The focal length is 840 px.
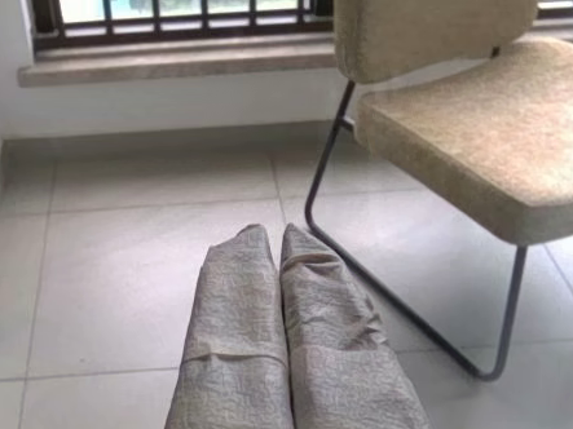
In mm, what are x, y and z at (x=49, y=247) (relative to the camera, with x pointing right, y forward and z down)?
(-593, 2065, 85)

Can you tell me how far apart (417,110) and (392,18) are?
0.659ft

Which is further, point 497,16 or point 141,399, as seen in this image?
point 497,16

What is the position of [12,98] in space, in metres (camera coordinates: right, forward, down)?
(-0.754, 2.293, -0.314)

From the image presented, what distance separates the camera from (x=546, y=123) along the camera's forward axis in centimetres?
176.5

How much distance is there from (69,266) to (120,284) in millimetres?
151

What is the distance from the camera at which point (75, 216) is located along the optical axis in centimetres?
217.3

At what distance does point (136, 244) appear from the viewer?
208.2 cm

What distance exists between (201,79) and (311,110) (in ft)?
1.101

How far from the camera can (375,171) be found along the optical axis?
2.364m

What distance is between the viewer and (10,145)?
2.369 m

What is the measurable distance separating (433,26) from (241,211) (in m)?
0.651

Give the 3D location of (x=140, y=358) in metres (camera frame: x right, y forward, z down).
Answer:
(-0.311, 1.747, 0.308)

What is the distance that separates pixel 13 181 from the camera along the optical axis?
2304 millimetres

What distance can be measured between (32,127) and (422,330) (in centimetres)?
123.1

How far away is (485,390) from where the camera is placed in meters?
1.703

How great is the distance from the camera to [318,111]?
8.157 ft

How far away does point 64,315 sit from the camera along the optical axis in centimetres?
185.3

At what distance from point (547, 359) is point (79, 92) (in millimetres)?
1385
